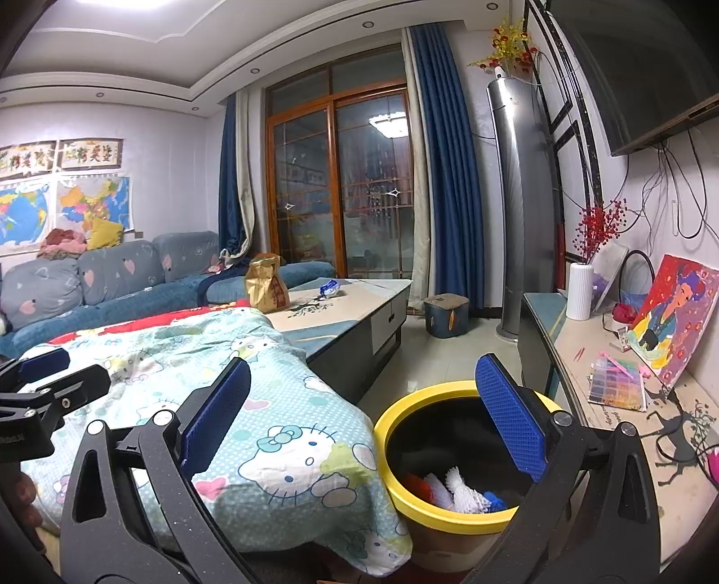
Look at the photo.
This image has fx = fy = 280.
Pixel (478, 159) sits 185 centimetres from the camera.
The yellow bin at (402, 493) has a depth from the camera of 21 centimetres.
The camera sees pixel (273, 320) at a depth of 110 centimetres.
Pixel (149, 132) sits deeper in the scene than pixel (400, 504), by 206 centimetres.
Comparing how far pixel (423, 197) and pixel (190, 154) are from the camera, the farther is pixel (190, 154).
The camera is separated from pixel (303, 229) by 289 centimetres.
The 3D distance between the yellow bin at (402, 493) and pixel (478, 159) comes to 221 centimetres.
